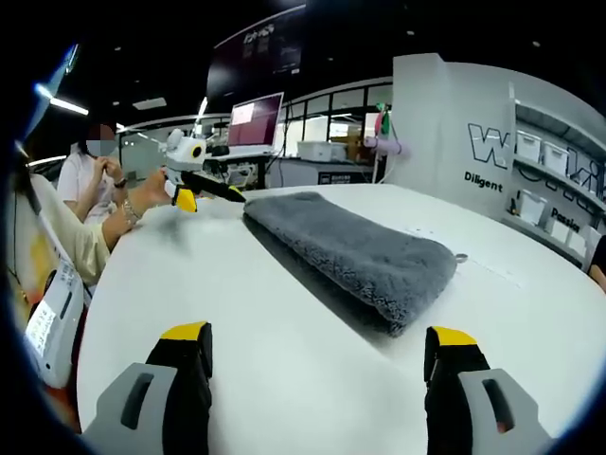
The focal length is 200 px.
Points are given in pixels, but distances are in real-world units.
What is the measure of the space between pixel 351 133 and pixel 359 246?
4154 millimetres

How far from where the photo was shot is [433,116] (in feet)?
6.135

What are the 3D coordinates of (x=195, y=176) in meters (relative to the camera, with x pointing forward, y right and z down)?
(0.345, -0.242, -0.122)

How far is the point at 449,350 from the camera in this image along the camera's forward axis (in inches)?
2.64

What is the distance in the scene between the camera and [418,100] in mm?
1913

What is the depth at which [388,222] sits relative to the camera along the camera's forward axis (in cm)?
44.7

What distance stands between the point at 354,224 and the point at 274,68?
0.668m

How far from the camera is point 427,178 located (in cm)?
219.4

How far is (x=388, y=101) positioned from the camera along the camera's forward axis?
2.866 m

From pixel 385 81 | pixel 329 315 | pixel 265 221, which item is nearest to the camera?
pixel 329 315

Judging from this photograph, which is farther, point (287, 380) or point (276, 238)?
point (276, 238)

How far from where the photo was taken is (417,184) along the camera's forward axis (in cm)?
231.1

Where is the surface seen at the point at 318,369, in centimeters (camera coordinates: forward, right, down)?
(12.6, 0.4, 9.9)

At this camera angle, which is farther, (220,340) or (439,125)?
(439,125)

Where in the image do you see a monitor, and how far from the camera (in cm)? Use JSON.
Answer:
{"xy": [254, 121], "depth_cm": 72.8}

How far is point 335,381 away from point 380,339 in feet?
0.191

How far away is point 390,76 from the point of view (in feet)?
8.478

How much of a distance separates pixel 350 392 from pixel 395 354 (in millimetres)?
53
